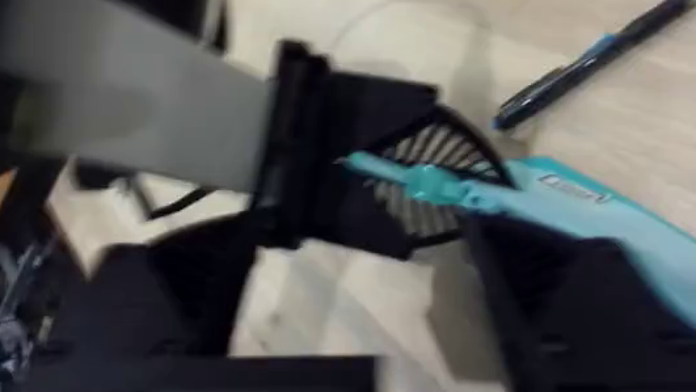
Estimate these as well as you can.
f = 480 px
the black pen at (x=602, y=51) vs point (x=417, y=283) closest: the black pen at (x=602, y=51)
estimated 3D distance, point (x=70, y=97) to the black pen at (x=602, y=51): 27.8 centimetres
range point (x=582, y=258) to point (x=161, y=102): 13.9 centimetres
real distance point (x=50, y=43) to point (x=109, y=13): 1.9 centimetres
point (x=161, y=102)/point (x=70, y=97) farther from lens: point (x=161, y=102)
